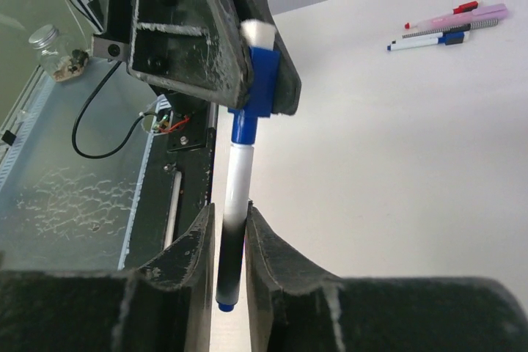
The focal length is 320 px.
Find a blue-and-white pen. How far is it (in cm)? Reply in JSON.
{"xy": [258, 32], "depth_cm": 10.6}
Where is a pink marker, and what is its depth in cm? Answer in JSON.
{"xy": [459, 20], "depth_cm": 49.2}
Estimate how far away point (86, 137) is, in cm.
64.4
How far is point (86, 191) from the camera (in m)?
0.554
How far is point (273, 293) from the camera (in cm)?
5.9
